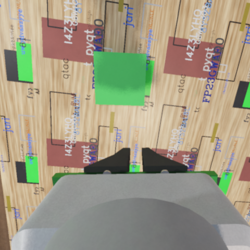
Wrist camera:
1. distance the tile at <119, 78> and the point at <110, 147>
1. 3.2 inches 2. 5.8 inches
2. 5.8 inches
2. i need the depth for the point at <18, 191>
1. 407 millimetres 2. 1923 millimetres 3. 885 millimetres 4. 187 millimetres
1. 407 millimetres
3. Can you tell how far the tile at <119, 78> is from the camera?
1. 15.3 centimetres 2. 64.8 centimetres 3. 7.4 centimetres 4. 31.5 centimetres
4. 31.5 centimetres
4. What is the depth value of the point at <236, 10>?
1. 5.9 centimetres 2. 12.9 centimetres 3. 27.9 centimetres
3. 27.9 centimetres
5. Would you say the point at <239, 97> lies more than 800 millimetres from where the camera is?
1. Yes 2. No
2. No
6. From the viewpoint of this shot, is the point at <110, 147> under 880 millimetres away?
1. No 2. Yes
2. Yes
